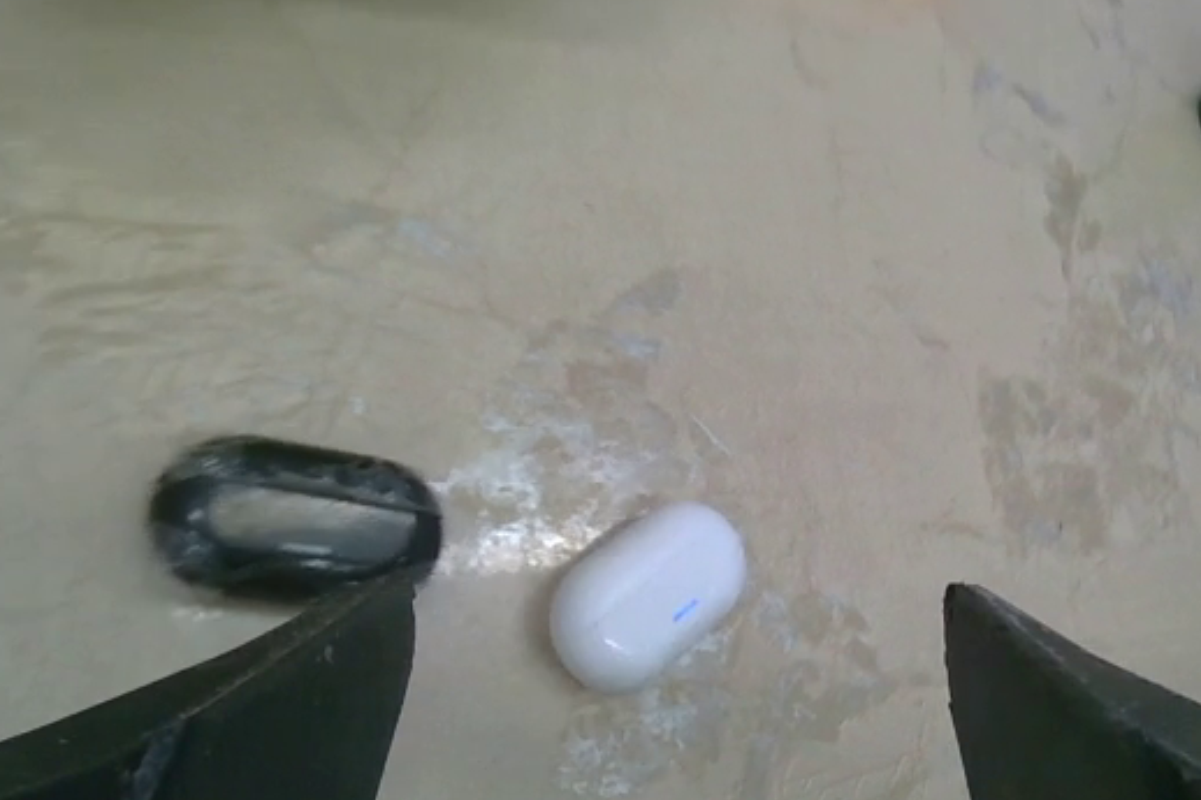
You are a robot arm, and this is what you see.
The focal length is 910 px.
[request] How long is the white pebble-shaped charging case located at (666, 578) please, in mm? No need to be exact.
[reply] 66 mm
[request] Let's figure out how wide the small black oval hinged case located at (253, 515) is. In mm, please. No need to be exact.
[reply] 38 mm
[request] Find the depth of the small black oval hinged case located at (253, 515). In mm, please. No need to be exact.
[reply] 208 mm
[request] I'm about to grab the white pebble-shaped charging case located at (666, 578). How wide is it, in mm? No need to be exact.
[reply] 39 mm
